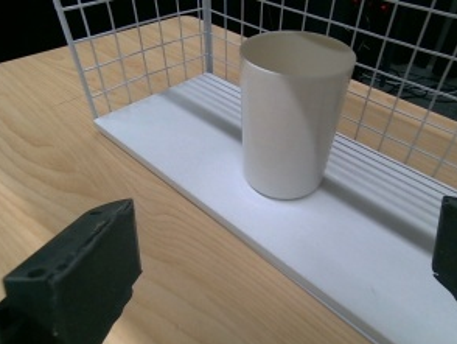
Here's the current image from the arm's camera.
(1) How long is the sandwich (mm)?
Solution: I can't find the sandwich in this picture.
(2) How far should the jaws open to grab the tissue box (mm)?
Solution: I can't see the tissue box here.
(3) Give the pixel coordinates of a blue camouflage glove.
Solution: I don't see any blue camouflage glove in this image.
